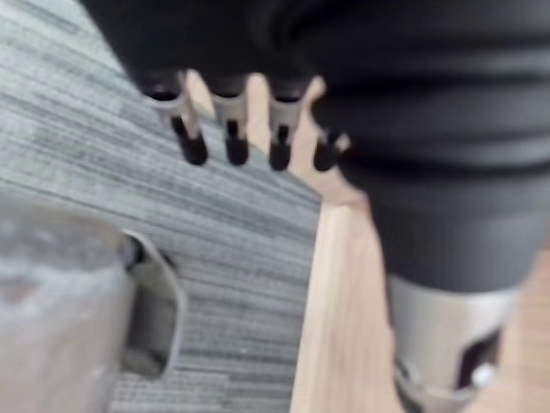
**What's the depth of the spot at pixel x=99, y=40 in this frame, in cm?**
41.9 centimetres or so.

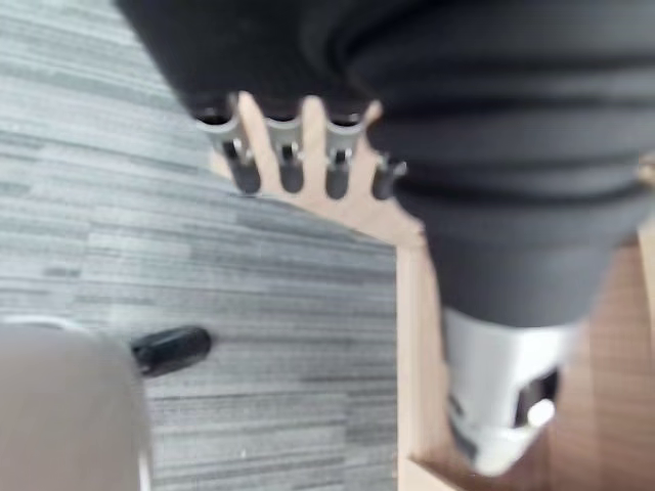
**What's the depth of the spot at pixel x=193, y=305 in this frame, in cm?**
54.2 centimetres or so.

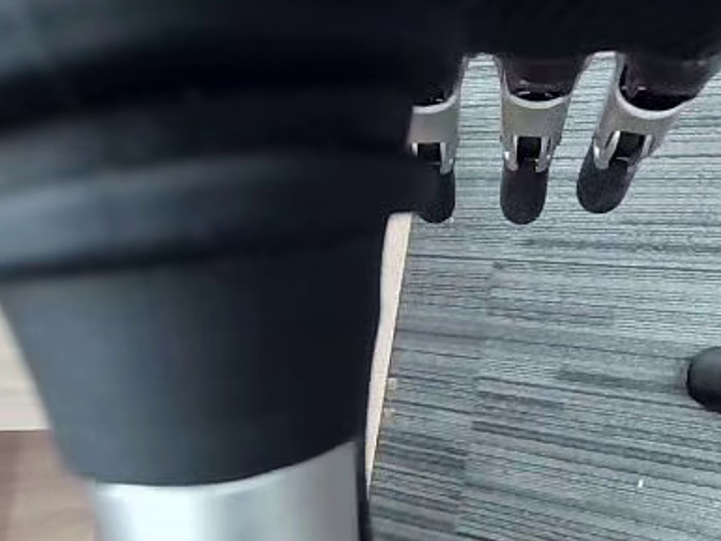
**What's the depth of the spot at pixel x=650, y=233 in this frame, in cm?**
57.0 centimetres or so.

